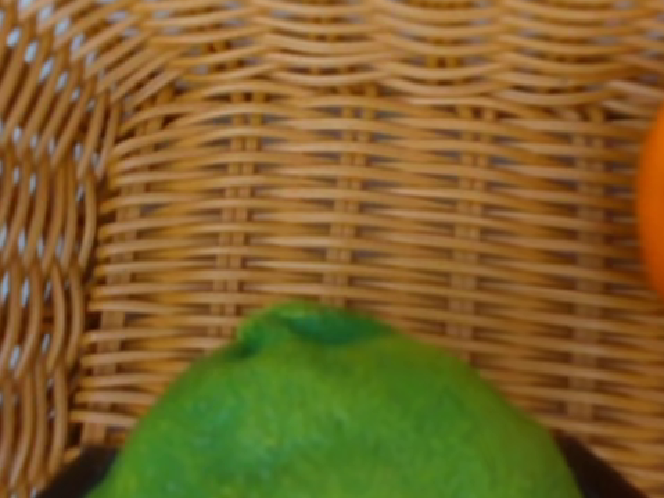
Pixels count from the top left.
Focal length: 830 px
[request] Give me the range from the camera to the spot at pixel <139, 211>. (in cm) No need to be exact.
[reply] about 22 centimeters
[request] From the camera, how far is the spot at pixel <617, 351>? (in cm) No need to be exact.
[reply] about 21 centimeters
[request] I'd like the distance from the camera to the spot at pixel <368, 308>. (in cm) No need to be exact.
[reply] about 21 centimeters
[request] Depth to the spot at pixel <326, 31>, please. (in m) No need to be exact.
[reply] about 0.21 meters
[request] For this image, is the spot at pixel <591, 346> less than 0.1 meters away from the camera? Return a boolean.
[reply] false
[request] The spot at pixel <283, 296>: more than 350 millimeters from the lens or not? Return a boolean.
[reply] false
